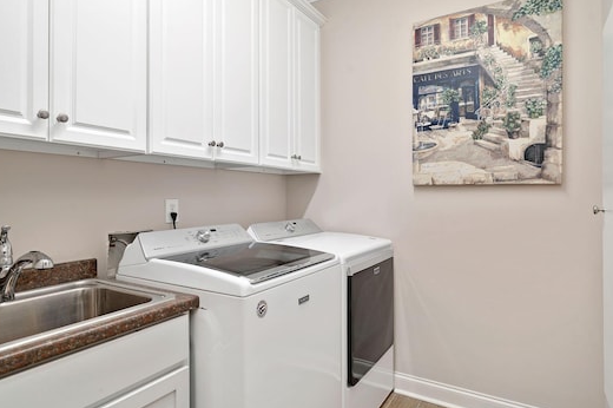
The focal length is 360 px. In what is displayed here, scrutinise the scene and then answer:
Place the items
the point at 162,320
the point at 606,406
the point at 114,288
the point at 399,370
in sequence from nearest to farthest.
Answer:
the point at 162,320 < the point at 114,288 < the point at 606,406 < the point at 399,370

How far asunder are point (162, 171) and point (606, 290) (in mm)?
2112

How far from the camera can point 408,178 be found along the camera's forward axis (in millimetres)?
2267

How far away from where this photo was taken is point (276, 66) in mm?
2117

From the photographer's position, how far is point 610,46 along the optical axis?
1.41 m

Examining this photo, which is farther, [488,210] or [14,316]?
[488,210]

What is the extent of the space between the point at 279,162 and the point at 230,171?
34cm

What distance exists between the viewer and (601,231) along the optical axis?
1751mm

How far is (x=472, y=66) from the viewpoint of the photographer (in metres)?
2.02

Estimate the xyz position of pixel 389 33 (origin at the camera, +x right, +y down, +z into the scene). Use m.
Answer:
(0.53, -1.10, 2.30)

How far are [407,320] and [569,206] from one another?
3.61 feet

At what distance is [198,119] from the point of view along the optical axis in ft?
5.34

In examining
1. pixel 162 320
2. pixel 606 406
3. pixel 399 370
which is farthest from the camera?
pixel 399 370

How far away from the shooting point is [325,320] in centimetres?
163

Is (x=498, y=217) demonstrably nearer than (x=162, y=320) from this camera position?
No

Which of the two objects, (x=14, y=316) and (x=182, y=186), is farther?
(x=182, y=186)

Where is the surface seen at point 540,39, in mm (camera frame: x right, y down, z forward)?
(1200, -846, 1840)

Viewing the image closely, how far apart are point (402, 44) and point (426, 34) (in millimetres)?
154

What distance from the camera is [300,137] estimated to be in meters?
2.36

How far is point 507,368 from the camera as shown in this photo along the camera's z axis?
6.64ft

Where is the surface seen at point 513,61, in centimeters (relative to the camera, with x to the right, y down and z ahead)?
(110, -76, 191)

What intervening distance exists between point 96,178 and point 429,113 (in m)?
1.80

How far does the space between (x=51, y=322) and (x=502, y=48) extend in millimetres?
2439
